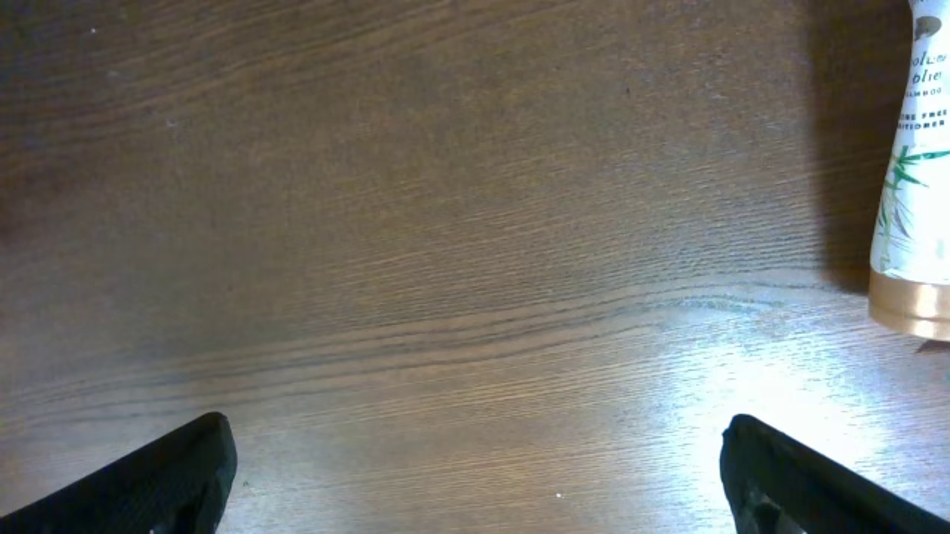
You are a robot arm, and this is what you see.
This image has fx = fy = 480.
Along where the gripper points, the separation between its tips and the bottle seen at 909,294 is 11.5 cm.
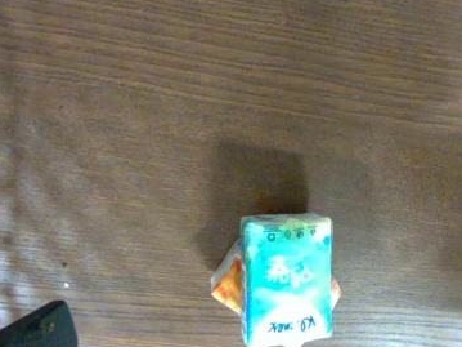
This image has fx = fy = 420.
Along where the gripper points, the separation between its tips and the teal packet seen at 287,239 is 12.6 cm.
